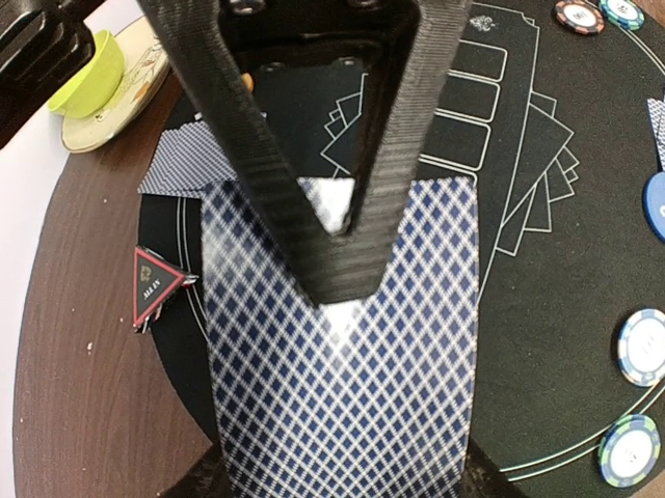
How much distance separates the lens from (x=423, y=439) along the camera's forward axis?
0.067 m

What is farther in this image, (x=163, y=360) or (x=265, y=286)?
(x=163, y=360)

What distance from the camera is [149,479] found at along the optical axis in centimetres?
20.9

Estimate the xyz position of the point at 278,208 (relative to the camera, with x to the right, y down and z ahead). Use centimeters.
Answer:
(-1.1, -0.9, 6.2)

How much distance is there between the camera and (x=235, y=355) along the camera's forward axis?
6.6cm

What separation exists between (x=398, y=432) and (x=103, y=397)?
288mm

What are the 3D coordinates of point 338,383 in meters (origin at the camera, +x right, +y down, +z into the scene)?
(-0.001, 0.024, 0.066)

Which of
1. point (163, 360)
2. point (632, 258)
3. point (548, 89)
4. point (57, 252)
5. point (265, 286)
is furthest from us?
point (57, 252)

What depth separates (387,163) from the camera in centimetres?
6.3

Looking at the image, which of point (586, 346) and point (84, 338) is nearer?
point (586, 346)

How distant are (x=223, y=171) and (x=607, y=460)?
0.989 feet

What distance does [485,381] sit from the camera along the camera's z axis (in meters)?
0.163

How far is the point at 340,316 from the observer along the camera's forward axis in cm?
6.6

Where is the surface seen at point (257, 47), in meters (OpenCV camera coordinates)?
(-0.019, -0.049, 0.069)

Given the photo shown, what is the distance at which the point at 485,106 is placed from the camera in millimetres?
194

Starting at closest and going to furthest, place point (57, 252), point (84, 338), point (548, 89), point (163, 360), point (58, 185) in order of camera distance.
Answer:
point (548, 89)
point (163, 360)
point (84, 338)
point (57, 252)
point (58, 185)

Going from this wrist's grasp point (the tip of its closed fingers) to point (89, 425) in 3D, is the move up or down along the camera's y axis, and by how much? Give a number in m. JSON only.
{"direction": "down", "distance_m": 0.099}

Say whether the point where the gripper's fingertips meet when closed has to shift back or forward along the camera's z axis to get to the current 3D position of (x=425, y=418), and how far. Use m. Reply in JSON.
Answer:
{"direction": "back", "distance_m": 0.026}

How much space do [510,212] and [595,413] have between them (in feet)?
0.401

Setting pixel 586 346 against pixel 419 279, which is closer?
pixel 419 279

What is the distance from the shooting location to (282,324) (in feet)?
0.216

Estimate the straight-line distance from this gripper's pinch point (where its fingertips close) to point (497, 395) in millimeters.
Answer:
105

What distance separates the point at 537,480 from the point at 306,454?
157 mm

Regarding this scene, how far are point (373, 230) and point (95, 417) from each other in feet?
1.046

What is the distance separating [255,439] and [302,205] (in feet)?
0.161

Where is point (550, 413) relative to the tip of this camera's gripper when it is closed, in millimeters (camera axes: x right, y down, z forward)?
(108, 28, 56)

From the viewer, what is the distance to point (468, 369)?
0.068m
